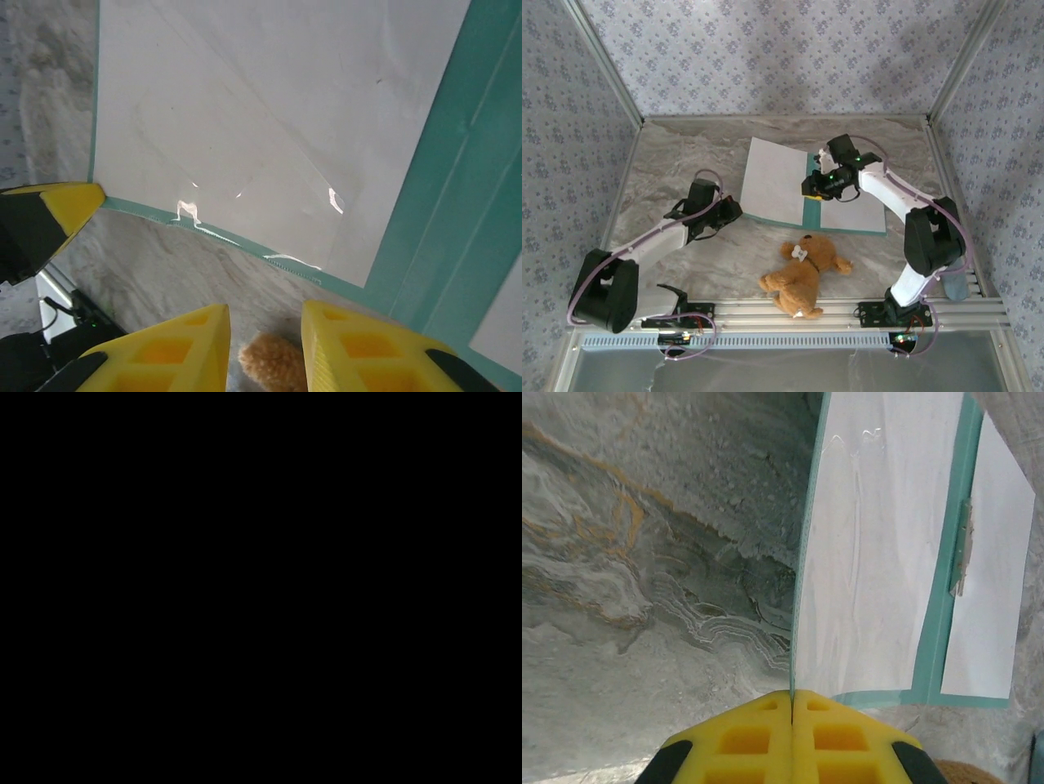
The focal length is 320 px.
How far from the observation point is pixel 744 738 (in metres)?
0.071

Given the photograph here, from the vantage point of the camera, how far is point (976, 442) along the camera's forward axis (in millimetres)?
333

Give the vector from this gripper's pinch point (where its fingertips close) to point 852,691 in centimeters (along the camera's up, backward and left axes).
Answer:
(-3.6, -12.7, -4.3)

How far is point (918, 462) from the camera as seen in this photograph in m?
0.261

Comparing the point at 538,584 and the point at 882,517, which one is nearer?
the point at 538,584

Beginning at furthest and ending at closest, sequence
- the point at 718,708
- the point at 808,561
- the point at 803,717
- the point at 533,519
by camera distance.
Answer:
the point at 808,561 → the point at 718,708 → the point at 533,519 → the point at 803,717

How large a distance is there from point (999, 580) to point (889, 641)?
241 millimetres

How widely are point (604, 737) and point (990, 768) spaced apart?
464mm

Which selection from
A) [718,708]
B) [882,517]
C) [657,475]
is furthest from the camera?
[882,517]

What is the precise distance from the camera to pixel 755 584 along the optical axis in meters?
0.169

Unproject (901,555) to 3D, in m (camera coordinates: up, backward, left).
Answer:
(0.026, -0.252, -0.090)

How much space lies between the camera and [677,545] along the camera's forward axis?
14.2 centimetres

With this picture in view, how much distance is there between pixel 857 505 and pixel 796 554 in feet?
0.200

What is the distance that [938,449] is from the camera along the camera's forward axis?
0.923 ft

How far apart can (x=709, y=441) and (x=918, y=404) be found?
0.195m

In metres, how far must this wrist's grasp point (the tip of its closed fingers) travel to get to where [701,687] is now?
0.073

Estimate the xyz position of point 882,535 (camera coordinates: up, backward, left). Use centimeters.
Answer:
(3.9, -23.3, -6.9)

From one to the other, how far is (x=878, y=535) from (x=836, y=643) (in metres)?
0.085

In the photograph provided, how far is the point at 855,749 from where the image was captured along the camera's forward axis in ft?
0.226

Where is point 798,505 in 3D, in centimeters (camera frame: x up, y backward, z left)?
(4.8, -18.5, -0.6)

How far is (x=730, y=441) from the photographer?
0.156m

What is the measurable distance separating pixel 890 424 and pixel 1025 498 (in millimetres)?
335

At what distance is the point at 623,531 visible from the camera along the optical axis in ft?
0.421

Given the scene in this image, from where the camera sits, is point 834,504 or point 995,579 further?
point 995,579

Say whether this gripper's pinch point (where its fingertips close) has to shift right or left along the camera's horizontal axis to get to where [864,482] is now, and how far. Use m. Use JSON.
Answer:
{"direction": "right", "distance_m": 0.051}

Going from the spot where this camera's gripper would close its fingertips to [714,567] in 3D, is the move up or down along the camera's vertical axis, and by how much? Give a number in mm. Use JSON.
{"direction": "up", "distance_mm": 45}

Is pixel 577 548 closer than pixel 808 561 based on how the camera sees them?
Yes
